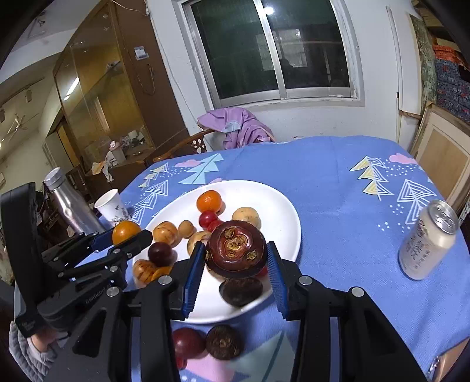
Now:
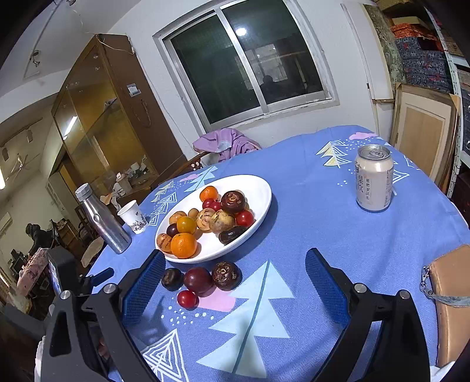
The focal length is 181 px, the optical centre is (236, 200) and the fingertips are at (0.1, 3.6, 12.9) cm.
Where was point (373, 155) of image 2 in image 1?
[443, 223]
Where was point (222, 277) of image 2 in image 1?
[220, 352]
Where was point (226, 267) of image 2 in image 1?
[226, 338]
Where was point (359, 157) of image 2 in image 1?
[428, 219]
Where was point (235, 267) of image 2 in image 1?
[238, 338]
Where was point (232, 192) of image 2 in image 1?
[237, 228]
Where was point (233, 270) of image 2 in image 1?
[235, 344]
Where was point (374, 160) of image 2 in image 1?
[443, 232]
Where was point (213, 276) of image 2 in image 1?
[207, 344]
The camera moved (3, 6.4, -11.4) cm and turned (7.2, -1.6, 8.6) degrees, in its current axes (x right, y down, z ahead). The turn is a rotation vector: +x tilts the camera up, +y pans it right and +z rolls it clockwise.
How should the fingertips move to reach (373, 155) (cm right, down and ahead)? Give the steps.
In image 1: (443, 223)
Lens distortion: too large to triangulate
Depth ≈ 19.6 cm
Right of the camera ≈ 19.4 cm
Down from the camera ≈ -6.3 cm
From the fingertips = (right, down, depth) − fingertips = (19.4, -6.3, 19.6) − (0.1, 3.6, 12.9) = (19.3, -9.9, 6.7) cm
Is that point where the fingertips would close? no
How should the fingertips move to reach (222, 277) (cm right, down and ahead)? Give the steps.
In image 1: (220, 352)
Lens distortion: too large to triangulate
Depth ≈ 22.9 cm
Right of the camera ≈ -1.9 cm
Down from the camera ≈ 10.4 cm
From the fingertips = (right, down, depth) − fingertips = (-1.9, 10.4, 22.9) − (0.1, 3.6, 12.9) = (-2.0, 6.8, 10.0) cm
Is that point where the fingertips would close? no
